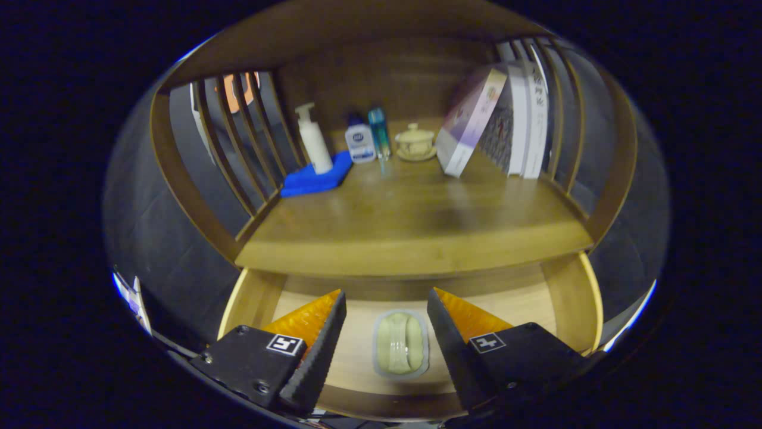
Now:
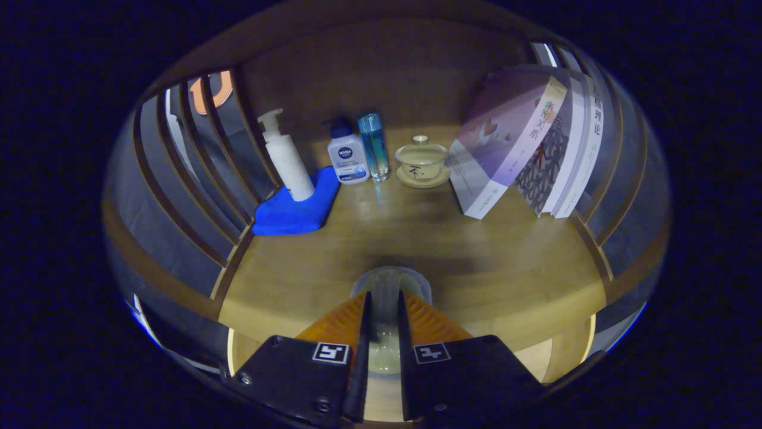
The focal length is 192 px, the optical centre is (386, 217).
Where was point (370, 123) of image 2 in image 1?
[376, 114]
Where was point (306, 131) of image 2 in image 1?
[328, 123]
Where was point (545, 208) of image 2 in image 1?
[512, 168]
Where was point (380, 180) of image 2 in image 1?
[384, 160]
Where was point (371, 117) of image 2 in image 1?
[377, 110]
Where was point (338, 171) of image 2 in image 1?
[352, 152]
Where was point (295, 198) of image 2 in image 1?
[317, 171]
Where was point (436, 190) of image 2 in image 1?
[427, 163]
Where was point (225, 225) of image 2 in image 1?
[260, 185]
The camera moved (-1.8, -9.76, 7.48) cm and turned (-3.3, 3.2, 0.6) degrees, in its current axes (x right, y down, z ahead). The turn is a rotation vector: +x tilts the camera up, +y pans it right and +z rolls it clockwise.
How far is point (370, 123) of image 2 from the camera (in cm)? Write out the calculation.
Match in image 1: (376, 114)
Lens distortion: too large to triangulate
Depth by eye: about 23.6 cm
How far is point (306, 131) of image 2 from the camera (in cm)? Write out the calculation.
Match in image 1: (328, 123)
Lens distortion: too large to triangulate
Depth by eye: about 28.0 cm
